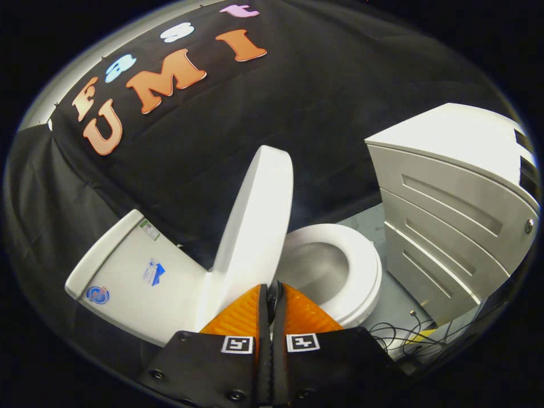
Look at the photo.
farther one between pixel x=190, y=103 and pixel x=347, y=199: pixel x=347, y=199
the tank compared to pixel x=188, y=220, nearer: tank
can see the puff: No.
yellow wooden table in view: No.
